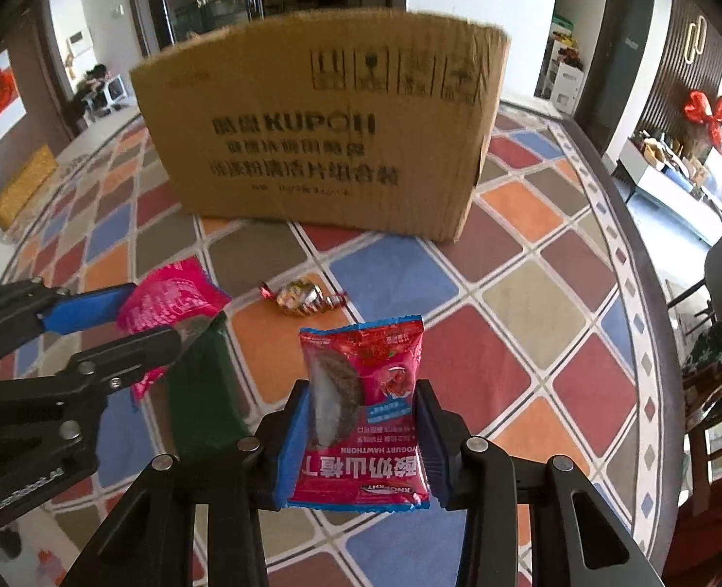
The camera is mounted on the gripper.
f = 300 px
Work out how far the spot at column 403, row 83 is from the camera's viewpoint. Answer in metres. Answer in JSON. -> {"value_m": 0.116}
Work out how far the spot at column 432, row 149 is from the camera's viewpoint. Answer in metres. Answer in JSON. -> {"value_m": 0.145}
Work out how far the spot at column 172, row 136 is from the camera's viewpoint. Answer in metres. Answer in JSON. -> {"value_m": 0.157}
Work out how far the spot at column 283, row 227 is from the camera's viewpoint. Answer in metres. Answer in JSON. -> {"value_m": 0.224}
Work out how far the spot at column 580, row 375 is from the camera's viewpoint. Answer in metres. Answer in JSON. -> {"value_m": 0.153}
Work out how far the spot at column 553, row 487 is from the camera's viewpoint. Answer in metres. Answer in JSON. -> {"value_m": 0.053}
